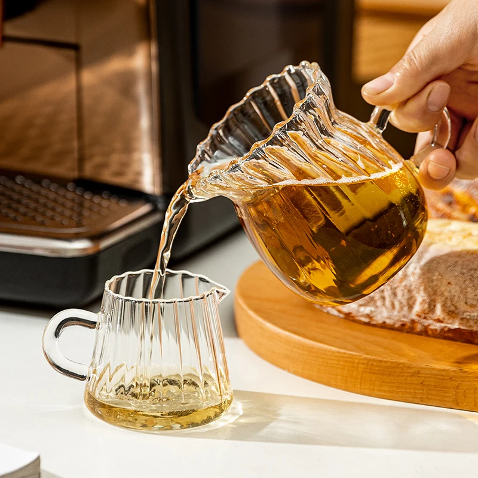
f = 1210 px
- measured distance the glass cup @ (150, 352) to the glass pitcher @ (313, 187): 0.116 metres.
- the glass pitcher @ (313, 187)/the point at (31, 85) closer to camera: The glass pitcher @ (313, 187).
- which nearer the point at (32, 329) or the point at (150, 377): The point at (150, 377).
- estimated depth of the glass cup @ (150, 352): 0.608 metres.
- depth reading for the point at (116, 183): 0.797 metres.
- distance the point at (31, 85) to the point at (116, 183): 0.084 metres.
